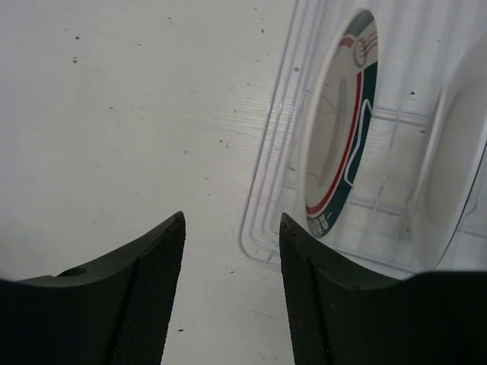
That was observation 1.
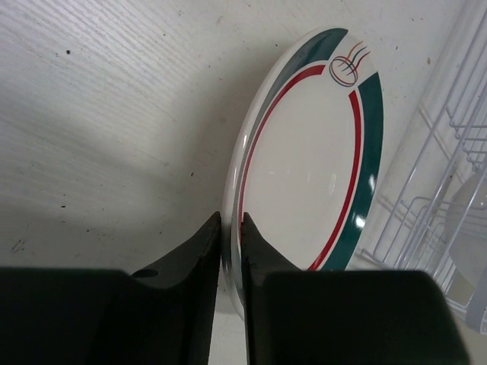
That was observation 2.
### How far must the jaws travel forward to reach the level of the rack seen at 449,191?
About 18.9 cm

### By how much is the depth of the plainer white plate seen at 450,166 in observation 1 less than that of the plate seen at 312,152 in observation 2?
5.1 cm

